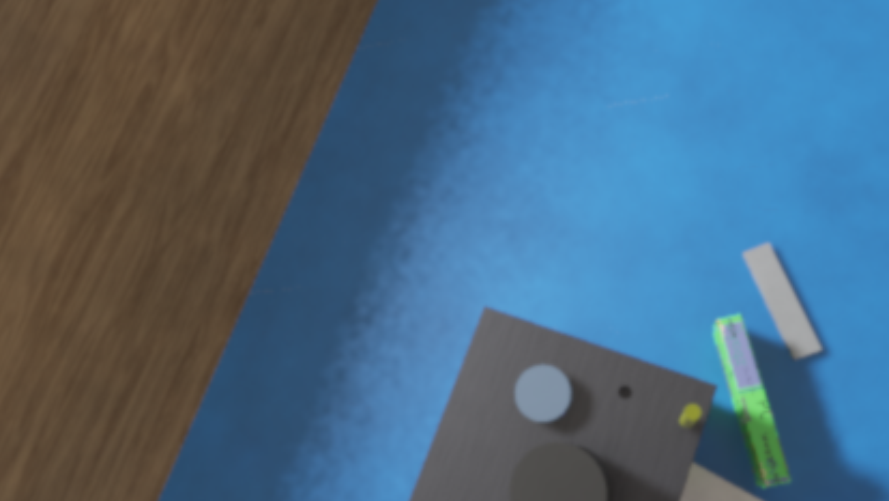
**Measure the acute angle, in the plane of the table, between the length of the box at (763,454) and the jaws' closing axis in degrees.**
79

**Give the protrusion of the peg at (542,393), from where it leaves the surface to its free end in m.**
0.008

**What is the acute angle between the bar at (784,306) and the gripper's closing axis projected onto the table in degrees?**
71

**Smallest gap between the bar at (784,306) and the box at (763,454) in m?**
0.021

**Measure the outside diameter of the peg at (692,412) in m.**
0.006

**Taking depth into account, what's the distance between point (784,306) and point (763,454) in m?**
0.093

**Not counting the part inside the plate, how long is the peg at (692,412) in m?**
0.062

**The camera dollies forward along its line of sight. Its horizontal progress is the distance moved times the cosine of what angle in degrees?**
64

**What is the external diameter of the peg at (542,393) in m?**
0.029

